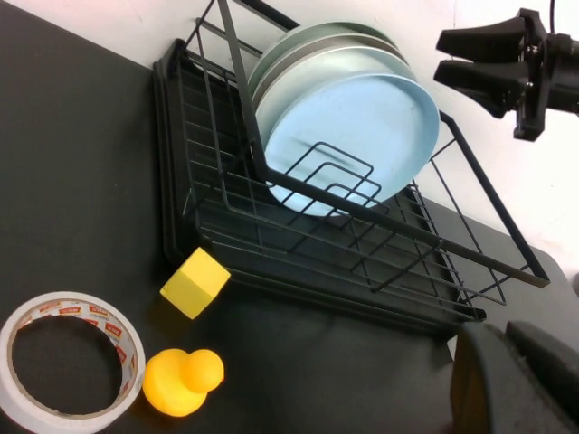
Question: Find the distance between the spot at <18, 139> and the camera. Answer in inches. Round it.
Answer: 18in

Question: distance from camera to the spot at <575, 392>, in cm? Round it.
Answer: 9cm

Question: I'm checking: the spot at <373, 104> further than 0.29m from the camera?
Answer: yes

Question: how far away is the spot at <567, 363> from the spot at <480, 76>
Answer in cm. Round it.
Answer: 45cm

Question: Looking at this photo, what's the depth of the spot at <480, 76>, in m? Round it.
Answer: 0.49m

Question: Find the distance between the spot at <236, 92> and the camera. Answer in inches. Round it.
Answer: 28in

